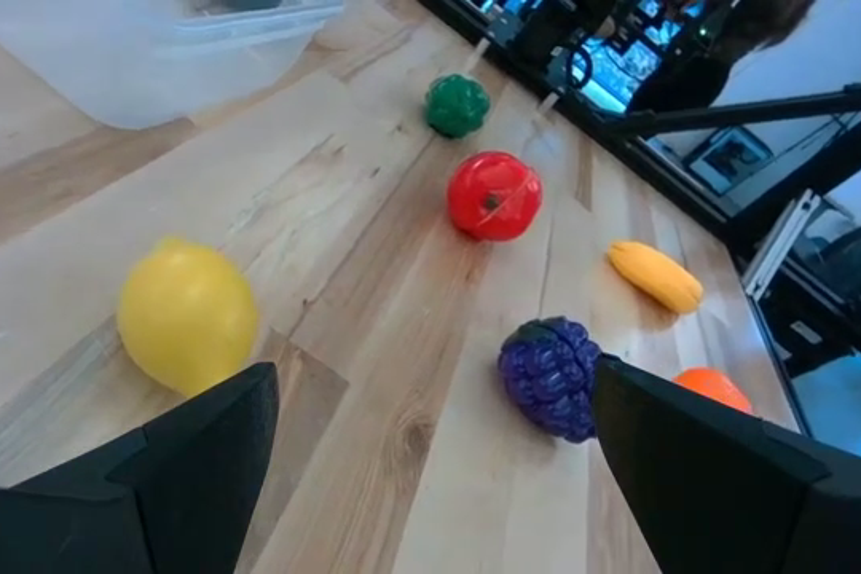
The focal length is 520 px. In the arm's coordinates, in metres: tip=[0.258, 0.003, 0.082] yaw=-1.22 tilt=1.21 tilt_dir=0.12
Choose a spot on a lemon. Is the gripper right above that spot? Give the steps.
Lemon: pixel (187, 313)
Going straight down, the gripper lands at: (262, 528)
Offset right in the picture ≈ -0.048 m
Offset up in the picture ≈ 0.042 m
Picture right, in the arm's axes = (cos(yaw), sin(yaw)) = (cos(-1.22), sin(-1.22)) = (0.344, -0.939)
Picture up, in the arm's axes = (-sin(yaw), cos(yaw)) = (0.939, 0.344)
Move = offset right × picture right + offset up × picture up = -0.048 × (0.344, -0.939) + 0.042 × (0.939, 0.344) = (0.023, 0.060) m
Goal = tip + move = (0.258, 0.003) + (0.023, 0.060) = (0.281, 0.063) m
Distance to move = √(0.023² + 0.060²) = 0.064 m
Lined up (within 0.02 m)? 0.064 ≥ 0.02, so no
